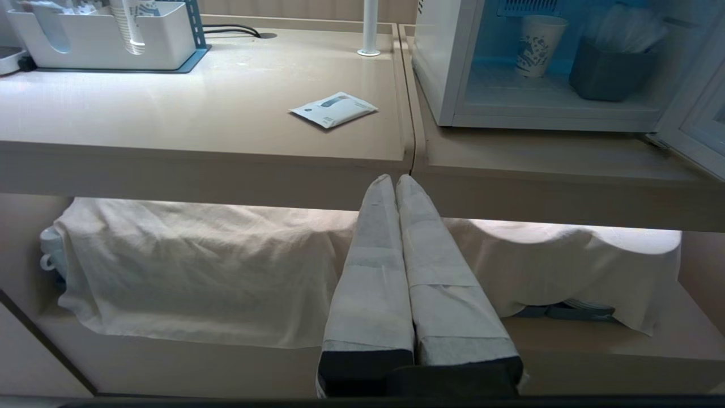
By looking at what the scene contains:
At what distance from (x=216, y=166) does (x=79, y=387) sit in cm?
95.1

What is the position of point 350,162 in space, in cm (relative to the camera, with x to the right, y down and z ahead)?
(-1.5, -6.6, 53.3)

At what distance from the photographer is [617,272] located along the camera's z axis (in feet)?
2.602

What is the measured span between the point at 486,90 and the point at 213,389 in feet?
3.373

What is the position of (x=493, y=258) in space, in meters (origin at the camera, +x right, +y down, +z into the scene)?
(0.291, 0.108, 0.806)

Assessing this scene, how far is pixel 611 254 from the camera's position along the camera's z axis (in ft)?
2.546

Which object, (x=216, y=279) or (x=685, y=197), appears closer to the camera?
(x=685, y=197)

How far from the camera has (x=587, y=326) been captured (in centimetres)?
90.2

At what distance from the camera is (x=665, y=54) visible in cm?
55.8

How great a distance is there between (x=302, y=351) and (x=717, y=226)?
0.823 meters

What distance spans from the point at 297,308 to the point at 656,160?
0.734m

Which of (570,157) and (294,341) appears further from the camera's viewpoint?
(294,341)

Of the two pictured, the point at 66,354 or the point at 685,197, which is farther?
the point at 66,354

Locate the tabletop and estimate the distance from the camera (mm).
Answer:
[226,114], 624 mm

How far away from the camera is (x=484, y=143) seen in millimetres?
579

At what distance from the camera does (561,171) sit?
1.735 ft

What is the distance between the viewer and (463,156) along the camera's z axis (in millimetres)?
547

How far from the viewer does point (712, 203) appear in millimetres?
549
